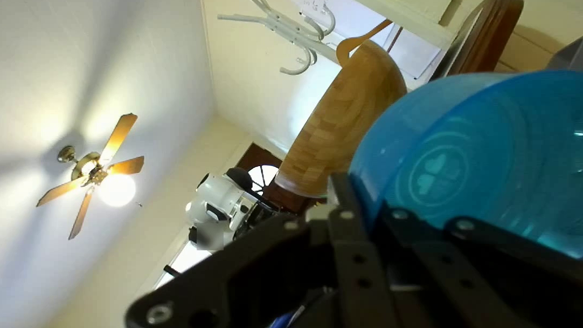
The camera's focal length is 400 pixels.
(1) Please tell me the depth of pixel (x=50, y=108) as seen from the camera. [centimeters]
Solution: 248.0 centimeters
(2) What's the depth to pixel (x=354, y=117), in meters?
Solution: 0.546 meters
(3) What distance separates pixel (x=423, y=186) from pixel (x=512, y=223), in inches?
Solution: 1.9 inches
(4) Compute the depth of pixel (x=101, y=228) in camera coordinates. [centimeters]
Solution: 402.3 centimeters
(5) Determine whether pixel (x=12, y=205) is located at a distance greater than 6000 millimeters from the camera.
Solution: no
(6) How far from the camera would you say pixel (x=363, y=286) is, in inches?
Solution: 3.5 inches
